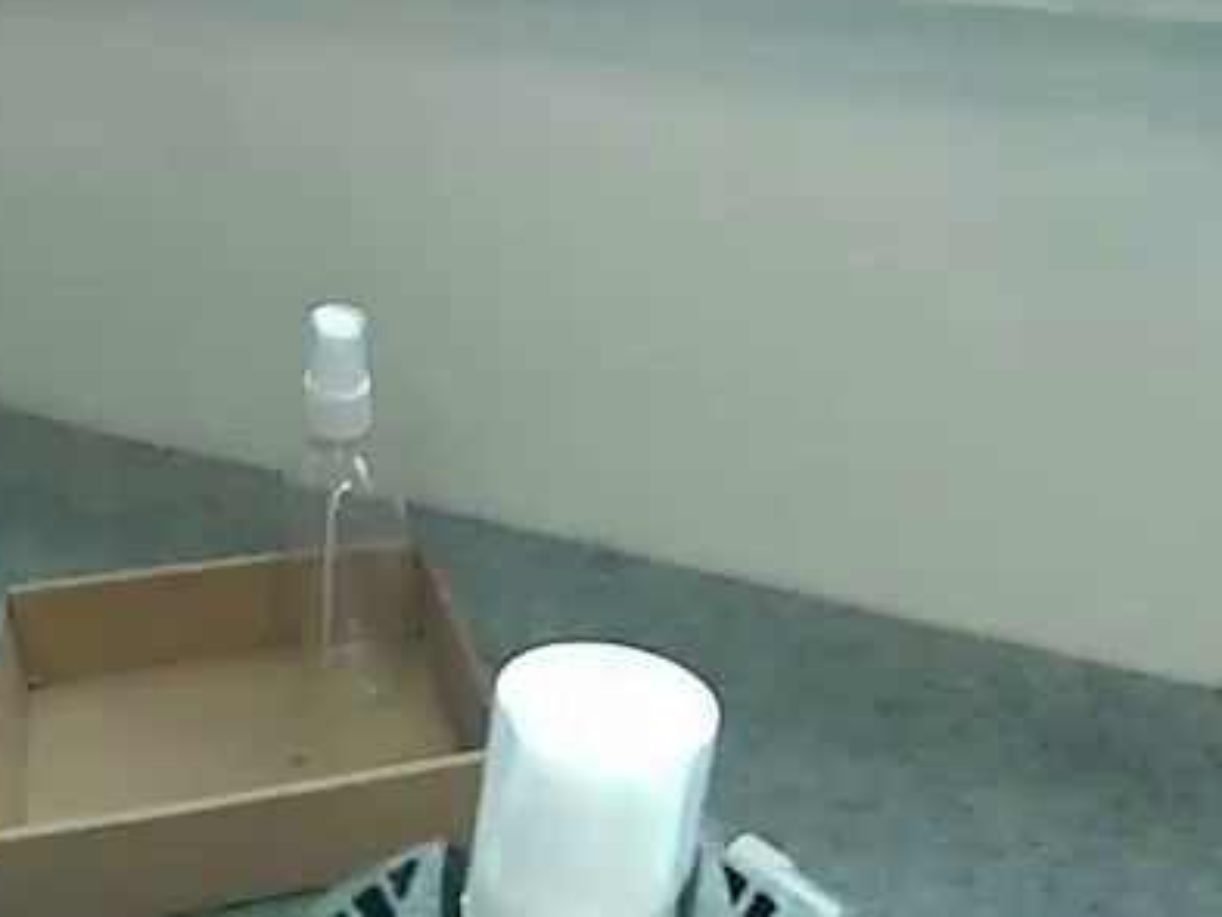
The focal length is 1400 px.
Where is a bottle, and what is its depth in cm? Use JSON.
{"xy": [362, 610], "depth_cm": 52.4}
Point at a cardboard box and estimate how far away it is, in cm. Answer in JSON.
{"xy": [169, 766], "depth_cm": 48.2}
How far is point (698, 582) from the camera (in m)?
0.597
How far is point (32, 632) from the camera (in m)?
0.509
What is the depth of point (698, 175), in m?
0.525
